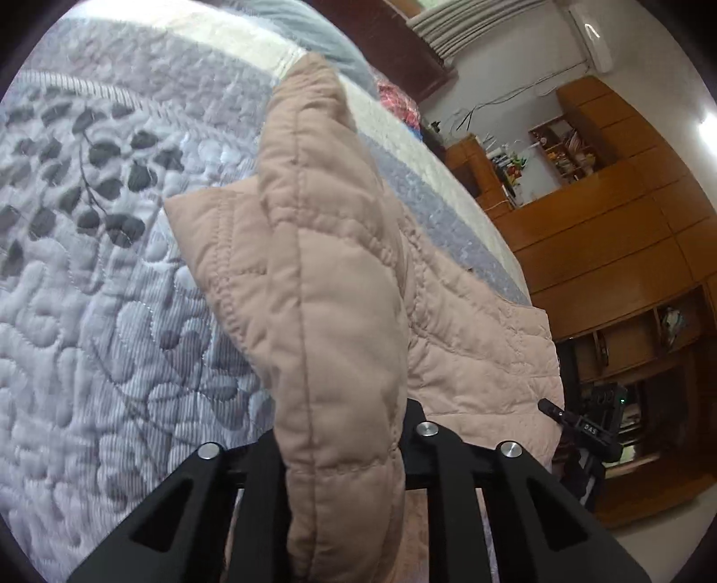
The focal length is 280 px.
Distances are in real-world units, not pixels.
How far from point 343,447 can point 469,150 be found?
3.066 meters

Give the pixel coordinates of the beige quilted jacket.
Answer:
[470, 341]

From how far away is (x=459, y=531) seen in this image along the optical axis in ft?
0.136

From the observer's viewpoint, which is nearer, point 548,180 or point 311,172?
point 311,172

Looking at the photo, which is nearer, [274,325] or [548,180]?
[274,325]

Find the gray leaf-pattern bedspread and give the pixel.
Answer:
[90,268]

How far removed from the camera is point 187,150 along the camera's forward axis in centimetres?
13.8

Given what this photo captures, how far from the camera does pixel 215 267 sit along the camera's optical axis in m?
0.094

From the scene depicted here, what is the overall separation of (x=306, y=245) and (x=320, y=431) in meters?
0.049

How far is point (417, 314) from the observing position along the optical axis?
0.215 m

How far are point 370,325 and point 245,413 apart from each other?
9.3 centimetres

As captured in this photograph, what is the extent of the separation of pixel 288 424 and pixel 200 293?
9.9cm

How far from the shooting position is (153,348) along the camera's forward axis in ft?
0.335

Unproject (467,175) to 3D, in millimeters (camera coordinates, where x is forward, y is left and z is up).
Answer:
(2355, -1089, 1295)

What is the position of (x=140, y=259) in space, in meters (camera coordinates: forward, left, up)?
(0.106, 0.110, 0.023)

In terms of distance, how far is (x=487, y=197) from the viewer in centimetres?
213.1

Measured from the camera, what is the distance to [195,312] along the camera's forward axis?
0.123 meters

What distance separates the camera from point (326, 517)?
56 mm

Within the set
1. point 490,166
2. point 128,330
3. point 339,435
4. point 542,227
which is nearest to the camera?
point 339,435
